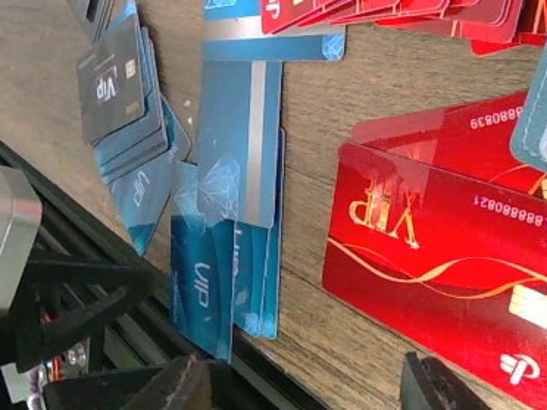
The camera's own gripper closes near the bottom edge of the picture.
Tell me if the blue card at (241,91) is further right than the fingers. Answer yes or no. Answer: no
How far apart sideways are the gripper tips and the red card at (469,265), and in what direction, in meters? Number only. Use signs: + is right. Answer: +0.046
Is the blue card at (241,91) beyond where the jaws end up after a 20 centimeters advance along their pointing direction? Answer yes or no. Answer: no
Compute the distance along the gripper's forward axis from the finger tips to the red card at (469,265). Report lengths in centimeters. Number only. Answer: 6.4
